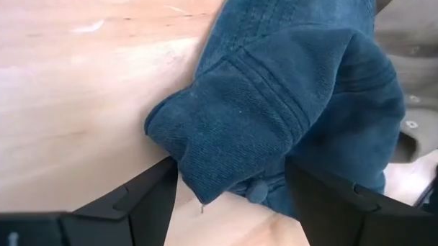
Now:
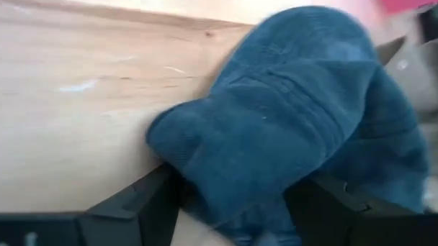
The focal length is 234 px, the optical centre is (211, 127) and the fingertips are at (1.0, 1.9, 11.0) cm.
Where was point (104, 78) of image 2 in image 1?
[109, 19]
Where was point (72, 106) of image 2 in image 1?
[86, 45]
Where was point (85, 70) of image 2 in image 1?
[92, 11]
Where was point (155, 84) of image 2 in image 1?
[156, 23]
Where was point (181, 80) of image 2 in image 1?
[179, 19]
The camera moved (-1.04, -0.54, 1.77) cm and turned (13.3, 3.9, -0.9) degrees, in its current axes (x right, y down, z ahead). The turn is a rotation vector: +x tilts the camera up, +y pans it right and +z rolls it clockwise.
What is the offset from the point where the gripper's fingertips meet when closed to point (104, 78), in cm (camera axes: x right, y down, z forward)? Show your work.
In image 1: (109, 19)
Lens distortion: small
Without the rotation = (109, 19) rotated by (-13.3, -3.9, 0.9) degrees = (99, 76)
Disparity in x = 99 − 104 = -5 px, too small to triangulate
Estimated depth ≈ 9.8 cm
Right of the camera = (x − centre x) × depth / focal length = (104 − 211) × 9.8 / 234 = -4.5 cm
Down from the camera = (y − centre y) × depth / focal length = (78 − 127) × 9.8 / 234 = -2.1 cm
Offset = (right, down, depth) − fingertips = (-4.5, -2.1, 9.8) − (1.0, 1.9, 11.0) = (-5.5, -4.0, -1.2) cm
Would closing now pinch that exact spot? no
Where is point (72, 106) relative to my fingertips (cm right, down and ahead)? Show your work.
In image 1: (86, 45)
Lens distortion: small
Without the rotation = (86, 45) rotated by (-13.3, -3.9, 0.9) degrees = (73, 98)
Disparity in y = 98 − 106 = -8 px, too small to triangulate
Estimated depth ≈ 9.0 cm
Right of the camera = (x − centre x) × depth / focal length = (72 − 211) × 9.0 / 234 = -5.3 cm
Down from the camera = (y − centre y) × depth / focal length = (106 − 127) × 9.0 / 234 = -0.8 cm
Offset = (right, down, depth) − fingertips = (-5.3, -0.8, 9.0) − (1.0, 1.9, 11.0) = (-6.3, -2.7, -2.0) cm
Would closing now pinch that exact spot? no
